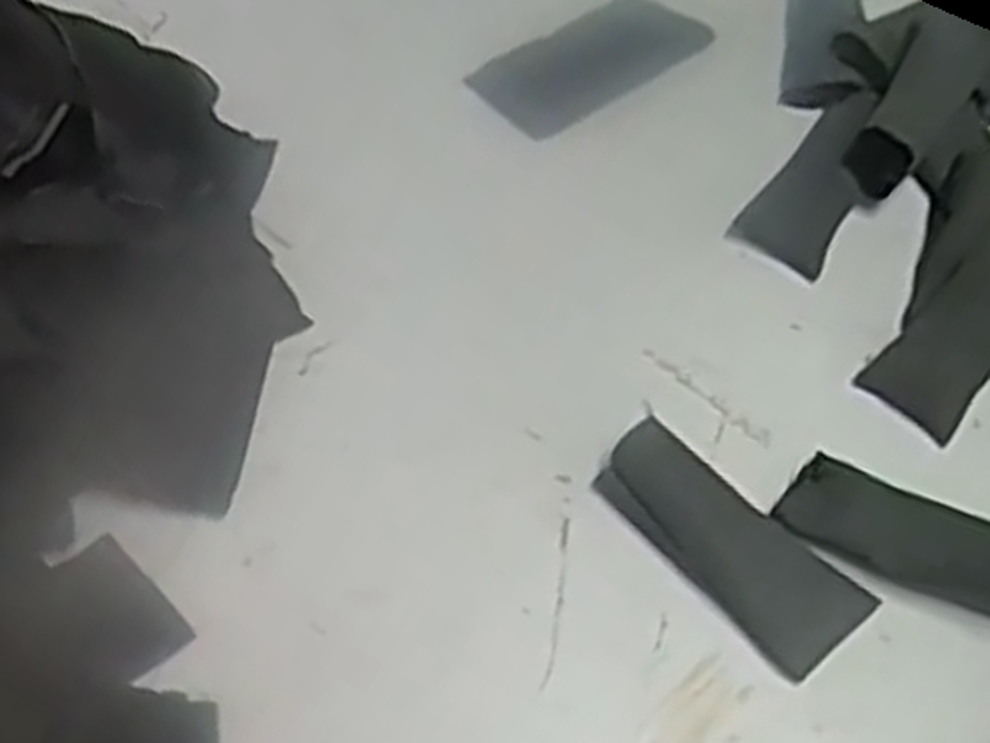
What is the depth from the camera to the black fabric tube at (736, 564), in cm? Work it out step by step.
Edge pixels: (609, 454), (840, 643)
Physical size across the line of sight ≈ 10.7 cm
Size in the image = √((840 − 609)² + (643 − 454)²) = 298 px
Focal length ≈ 1370 px
Depth = focal length × physical size ÷ size in the image = 1370 × 10.7 ÷ 298 = 49.2 cm
